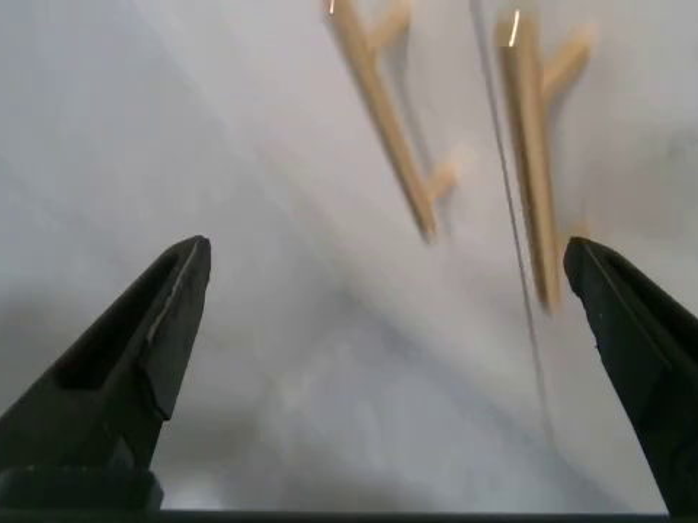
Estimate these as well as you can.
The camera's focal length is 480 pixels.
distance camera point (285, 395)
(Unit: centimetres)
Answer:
That's 86.6 centimetres.
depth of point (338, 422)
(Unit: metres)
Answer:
0.793 metres, roughly.
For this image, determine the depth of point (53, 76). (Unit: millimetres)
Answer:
Close to 500 millimetres.
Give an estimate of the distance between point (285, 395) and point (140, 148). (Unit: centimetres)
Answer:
I get 49.7 centimetres.
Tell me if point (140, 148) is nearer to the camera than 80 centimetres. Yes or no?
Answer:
yes
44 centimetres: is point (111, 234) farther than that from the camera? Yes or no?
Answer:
yes
